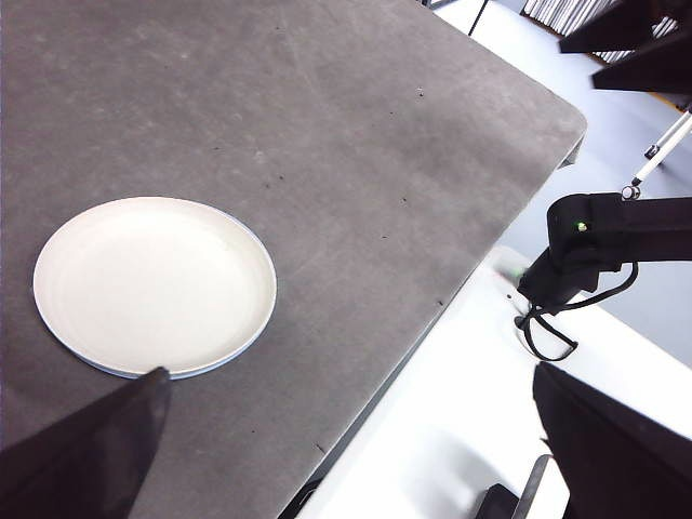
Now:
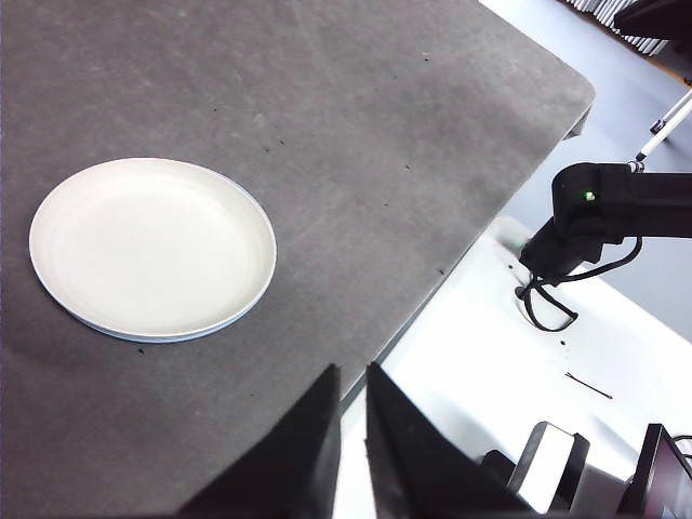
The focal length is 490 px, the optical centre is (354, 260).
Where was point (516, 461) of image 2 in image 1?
[519, 495]
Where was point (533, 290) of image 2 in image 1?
[532, 319]
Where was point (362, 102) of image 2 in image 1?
[359, 137]
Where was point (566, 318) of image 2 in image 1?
[565, 347]
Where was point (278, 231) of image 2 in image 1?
[278, 266]
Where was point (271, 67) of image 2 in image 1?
[271, 106]
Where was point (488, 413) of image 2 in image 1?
[490, 446]
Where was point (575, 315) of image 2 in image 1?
[575, 344]
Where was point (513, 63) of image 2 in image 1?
[505, 96]
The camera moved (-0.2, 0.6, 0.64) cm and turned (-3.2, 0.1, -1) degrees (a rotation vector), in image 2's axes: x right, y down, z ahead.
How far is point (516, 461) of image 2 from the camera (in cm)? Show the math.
Same point in image 1: (519, 495)
Lens distortion: small
With the camera's turn undone = (519, 495) rotated by (3.2, -0.1, 1) degrees = (510, 465)
Parallax in x = 510 - 516 = -6 px, too small to triangulate
Estimated depth: about 45.3 cm
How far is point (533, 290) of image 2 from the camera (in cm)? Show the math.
Same point in image 1: (532, 319)
Lens distortion: small
With the camera's turn undone = (532, 319) rotated by (3.2, -0.1, 1) degrees = (529, 294)
Parallax in x = 529 - 533 = -4 px, too small to triangulate
Estimated depth: about 57.8 cm
